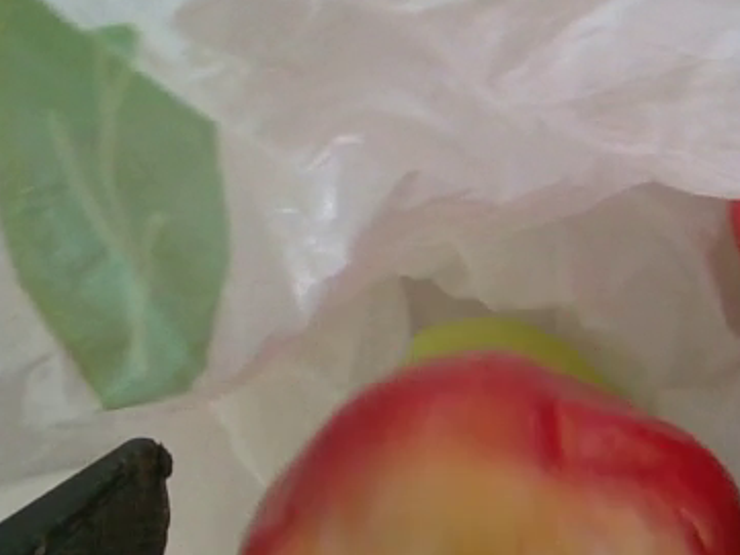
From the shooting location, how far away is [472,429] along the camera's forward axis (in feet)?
0.275

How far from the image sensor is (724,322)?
0.174m

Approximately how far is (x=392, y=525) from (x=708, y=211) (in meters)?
0.130

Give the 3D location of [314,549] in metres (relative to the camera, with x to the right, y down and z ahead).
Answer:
(-0.005, 0.027, 0.084)

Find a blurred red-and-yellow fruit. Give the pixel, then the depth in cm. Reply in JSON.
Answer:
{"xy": [503, 547], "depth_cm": 7.7}

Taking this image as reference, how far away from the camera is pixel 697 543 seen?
7.8 cm

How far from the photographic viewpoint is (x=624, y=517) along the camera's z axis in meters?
0.078

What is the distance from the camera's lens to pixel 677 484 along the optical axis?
0.266ft

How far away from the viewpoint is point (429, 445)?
8.3 cm

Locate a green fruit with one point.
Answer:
[503, 336]

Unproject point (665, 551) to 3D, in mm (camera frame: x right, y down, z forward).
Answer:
(28, 26, 77)

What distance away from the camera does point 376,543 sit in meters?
0.080

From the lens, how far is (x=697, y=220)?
18.0 centimetres
